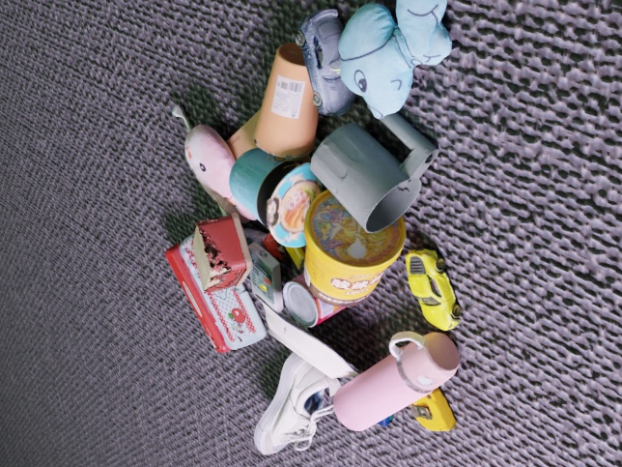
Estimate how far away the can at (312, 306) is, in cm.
115.2
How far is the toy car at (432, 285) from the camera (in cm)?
103.9
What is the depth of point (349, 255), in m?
1.013
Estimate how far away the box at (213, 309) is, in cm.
145.5
